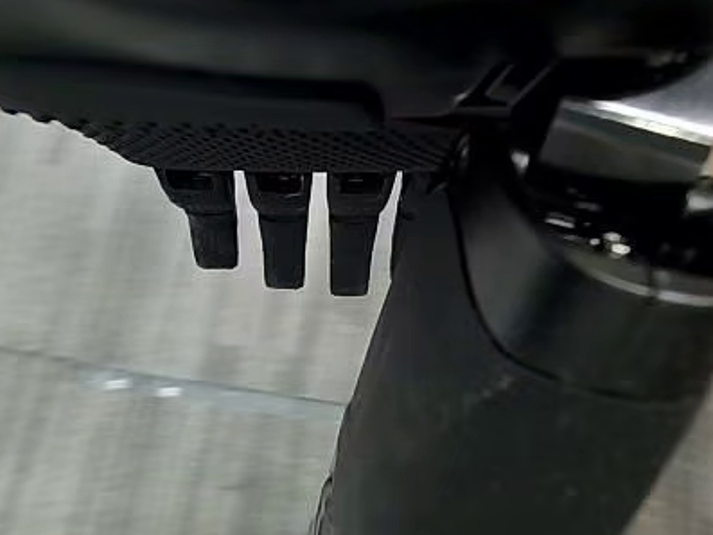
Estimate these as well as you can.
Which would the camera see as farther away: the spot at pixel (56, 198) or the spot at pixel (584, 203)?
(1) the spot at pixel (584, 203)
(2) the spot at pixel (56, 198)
2
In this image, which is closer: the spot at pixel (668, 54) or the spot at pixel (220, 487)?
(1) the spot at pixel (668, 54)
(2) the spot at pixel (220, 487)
1
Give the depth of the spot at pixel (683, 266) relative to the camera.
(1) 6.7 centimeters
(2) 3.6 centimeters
1
